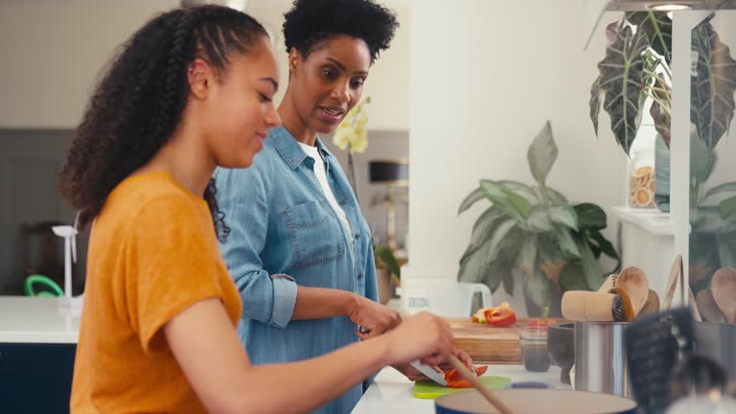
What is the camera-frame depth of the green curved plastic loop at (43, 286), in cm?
480.5
